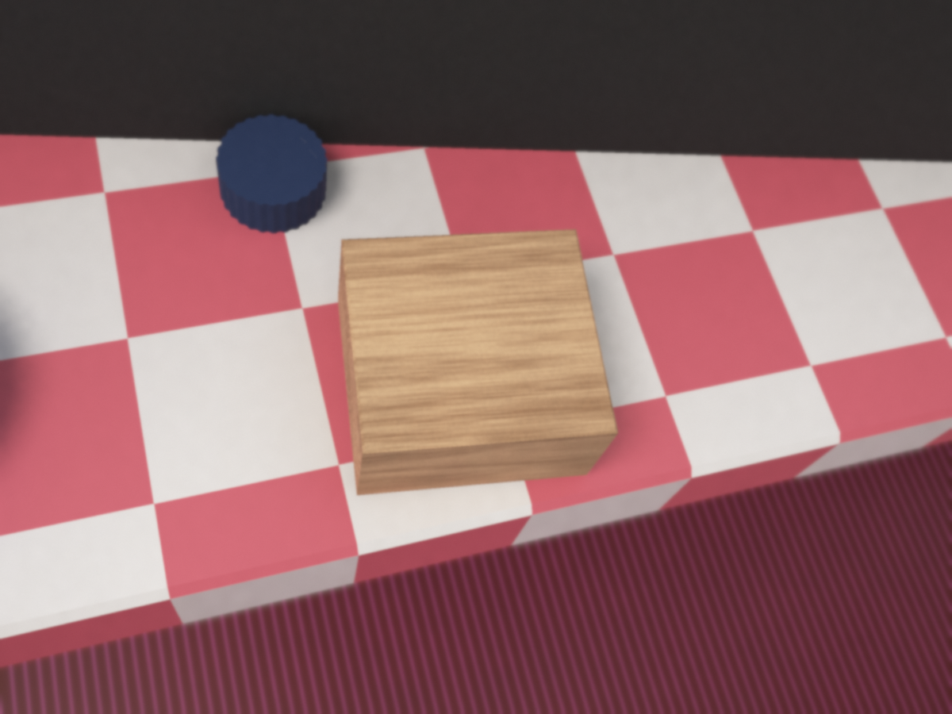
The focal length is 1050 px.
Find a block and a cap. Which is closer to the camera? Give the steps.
Block: at (470, 360), depth ≈ 21.0 cm
Cap: at (272, 174), depth ≈ 24.0 cm
Compare the depths: 21.0 < 24.0
Answer: block
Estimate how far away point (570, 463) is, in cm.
22.3
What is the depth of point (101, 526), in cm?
21.2
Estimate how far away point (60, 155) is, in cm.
24.7
